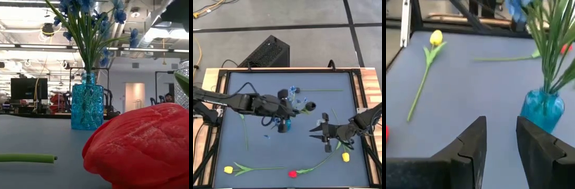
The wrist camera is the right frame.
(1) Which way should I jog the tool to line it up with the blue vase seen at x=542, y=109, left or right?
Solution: right
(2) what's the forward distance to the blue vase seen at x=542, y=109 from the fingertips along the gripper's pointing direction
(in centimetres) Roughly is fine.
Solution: 14 cm
